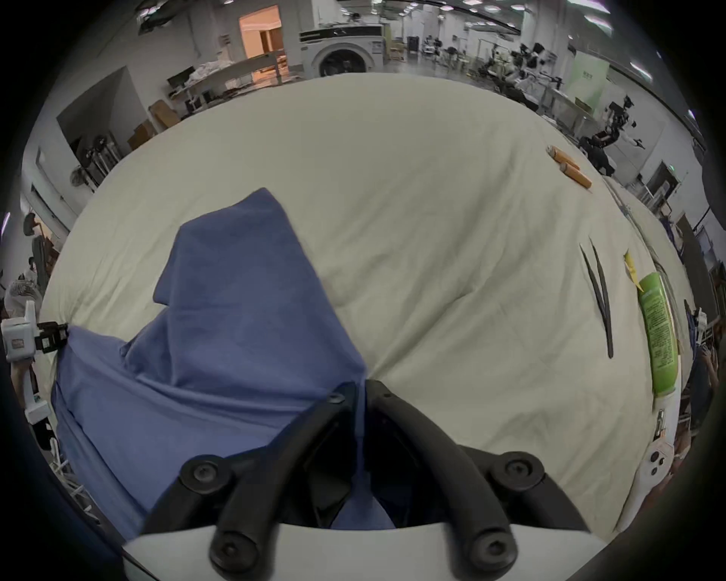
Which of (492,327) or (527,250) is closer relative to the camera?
(492,327)

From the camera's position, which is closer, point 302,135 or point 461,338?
point 461,338

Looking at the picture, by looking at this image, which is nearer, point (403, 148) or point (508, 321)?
point (508, 321)

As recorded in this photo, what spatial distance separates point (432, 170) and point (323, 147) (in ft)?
0.397

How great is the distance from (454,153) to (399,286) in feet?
0.629

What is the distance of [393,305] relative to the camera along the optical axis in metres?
0.128

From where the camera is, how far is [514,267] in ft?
0.448

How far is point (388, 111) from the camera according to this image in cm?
23.8

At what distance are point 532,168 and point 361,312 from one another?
0.306m

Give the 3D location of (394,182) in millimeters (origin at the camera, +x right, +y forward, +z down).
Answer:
(29, 177, -98)

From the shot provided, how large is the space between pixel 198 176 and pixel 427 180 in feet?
0.932

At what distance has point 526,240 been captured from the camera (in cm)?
14.8

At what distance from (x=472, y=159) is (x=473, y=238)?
0.132 metres

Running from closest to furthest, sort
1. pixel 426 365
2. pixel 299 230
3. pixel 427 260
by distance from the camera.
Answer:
pixel 426 365 → pixel 427 260 → pixel 299 230

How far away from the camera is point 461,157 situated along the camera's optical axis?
19.9 cm

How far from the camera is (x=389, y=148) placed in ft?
0.665

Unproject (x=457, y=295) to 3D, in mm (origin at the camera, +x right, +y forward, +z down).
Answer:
(60, 129, 3)

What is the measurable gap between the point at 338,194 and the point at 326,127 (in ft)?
0.451

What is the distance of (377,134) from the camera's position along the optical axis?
0.215 meters

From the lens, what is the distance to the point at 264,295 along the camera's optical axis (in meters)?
0.184

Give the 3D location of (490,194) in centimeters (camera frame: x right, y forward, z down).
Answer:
(12.3, 17.1, -9.3)

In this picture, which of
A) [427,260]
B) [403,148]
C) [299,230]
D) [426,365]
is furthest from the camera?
[403,148]

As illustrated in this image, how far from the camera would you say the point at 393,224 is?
0.155 meters
